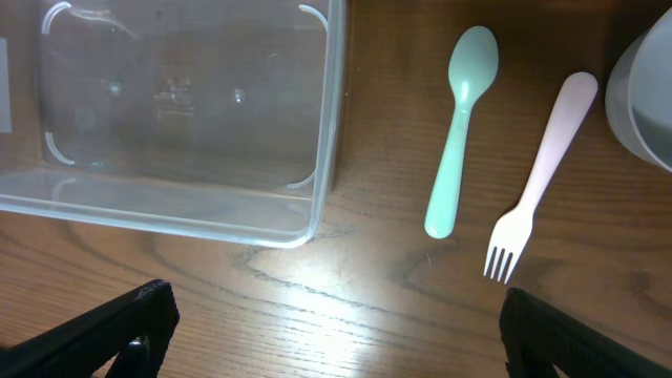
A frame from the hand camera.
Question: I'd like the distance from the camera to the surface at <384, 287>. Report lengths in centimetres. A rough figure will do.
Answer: 28 centimetres.

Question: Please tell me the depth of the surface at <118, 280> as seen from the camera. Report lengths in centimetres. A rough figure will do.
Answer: 33 centimetres.

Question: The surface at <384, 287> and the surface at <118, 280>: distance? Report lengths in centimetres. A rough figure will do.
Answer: 26 centimetres.

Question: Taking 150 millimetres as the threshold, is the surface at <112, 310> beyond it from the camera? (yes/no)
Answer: No.

